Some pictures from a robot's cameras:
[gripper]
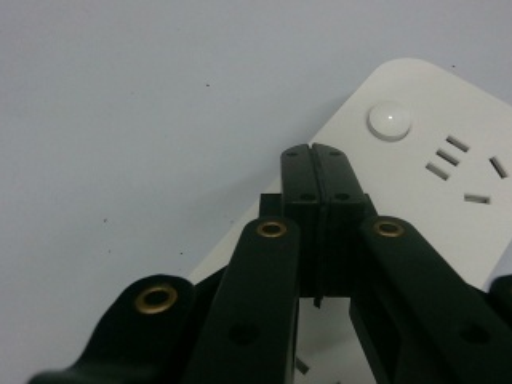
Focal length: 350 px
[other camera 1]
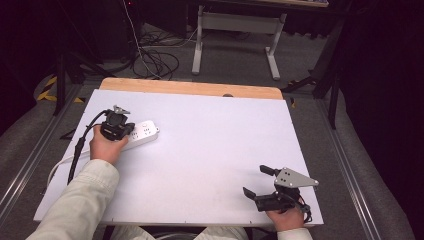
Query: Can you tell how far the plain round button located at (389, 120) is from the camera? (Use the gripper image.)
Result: approx. 120 millimeters
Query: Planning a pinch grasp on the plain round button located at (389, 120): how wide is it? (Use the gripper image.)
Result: approx. 14 millimeters
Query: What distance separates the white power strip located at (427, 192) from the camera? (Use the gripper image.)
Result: approx. 110 millimeters
